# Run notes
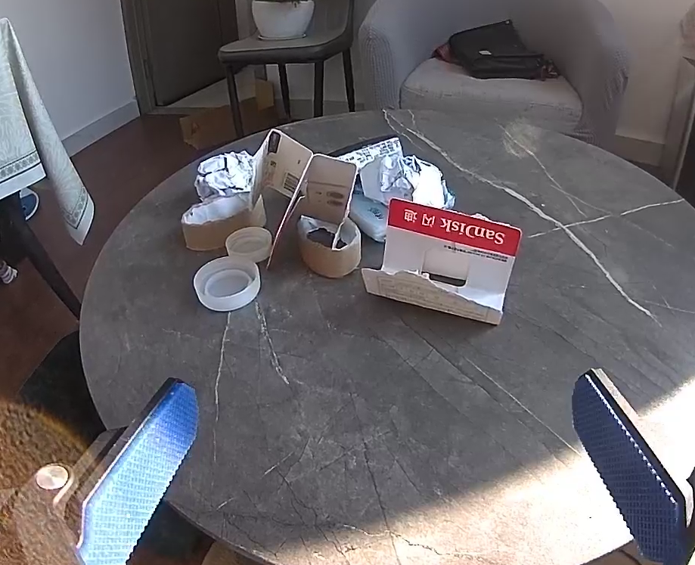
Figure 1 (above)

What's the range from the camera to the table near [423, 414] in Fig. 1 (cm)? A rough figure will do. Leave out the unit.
20

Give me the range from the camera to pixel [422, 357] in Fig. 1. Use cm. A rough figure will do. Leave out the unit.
23

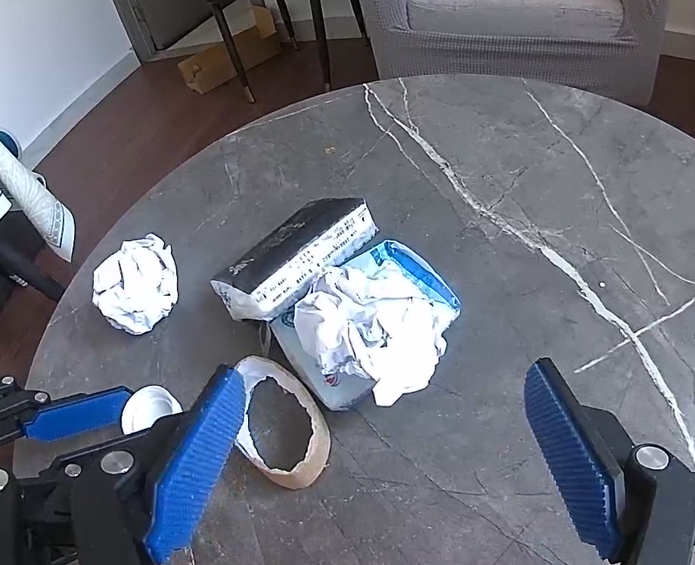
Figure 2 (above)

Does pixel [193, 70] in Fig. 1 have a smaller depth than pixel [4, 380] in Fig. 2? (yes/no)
no

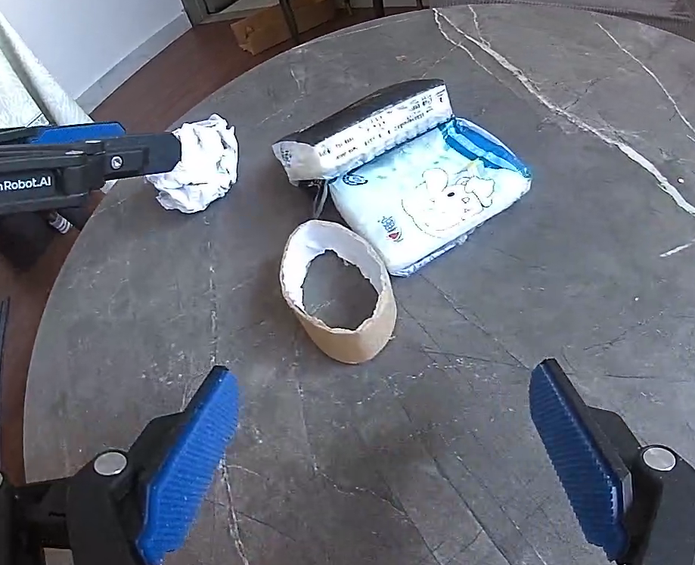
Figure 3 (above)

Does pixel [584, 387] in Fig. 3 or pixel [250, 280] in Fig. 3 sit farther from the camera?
pixel [250, 280] in Fig. 3

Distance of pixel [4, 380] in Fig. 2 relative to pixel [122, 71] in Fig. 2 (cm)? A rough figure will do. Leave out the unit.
235

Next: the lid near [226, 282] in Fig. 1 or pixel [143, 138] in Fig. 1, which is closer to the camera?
lid near [226, 282] in Fig. 1

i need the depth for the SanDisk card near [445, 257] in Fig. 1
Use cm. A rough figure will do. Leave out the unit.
26

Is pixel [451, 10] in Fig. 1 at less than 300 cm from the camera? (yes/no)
yes

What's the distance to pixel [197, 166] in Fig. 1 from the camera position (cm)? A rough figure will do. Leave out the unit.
42

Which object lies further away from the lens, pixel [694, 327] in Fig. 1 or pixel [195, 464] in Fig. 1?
pixel [694, 327] in Fig. 1

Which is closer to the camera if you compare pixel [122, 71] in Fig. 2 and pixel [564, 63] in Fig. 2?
pixel [564, 63] in Fig. 2

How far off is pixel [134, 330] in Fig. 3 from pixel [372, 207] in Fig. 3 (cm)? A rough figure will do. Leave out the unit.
12

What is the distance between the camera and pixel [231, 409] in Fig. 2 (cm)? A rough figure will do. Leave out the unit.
11

